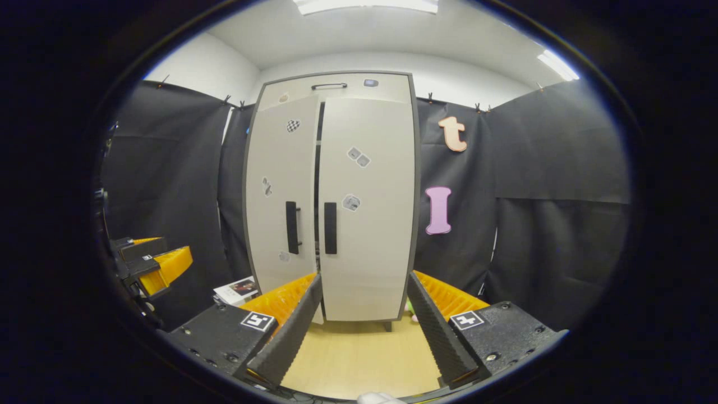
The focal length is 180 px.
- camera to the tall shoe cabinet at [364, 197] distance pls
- about 44.5 cm
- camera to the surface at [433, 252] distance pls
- about 104.1 cm
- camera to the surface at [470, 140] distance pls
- about 98.8 cm
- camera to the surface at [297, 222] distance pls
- about 44.3 cm
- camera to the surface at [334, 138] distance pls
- about 41.6 cm
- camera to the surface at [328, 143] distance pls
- about 41.5 cm
